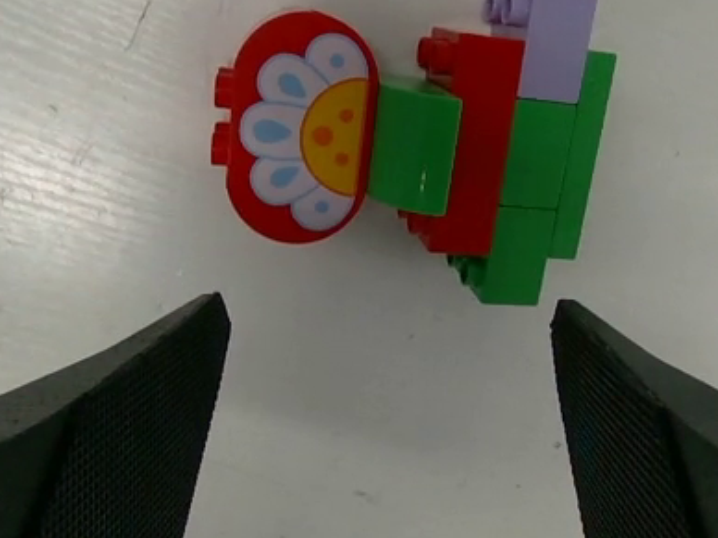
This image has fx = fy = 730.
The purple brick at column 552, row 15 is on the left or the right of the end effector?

Horizontally, the purple brick at column 552, row 15 is offset from the gripper to the right.

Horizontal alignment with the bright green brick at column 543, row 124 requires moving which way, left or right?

Measured against the claw, the bright green brick at column 543, row 124 lies right.

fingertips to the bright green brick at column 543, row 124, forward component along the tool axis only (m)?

The remaining forward travel before the fingers are even with the bright green brick at column 543, row 124 is 0.075 m.

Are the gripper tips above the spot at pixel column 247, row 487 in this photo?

Yes.

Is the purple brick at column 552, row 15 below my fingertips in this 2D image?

No.

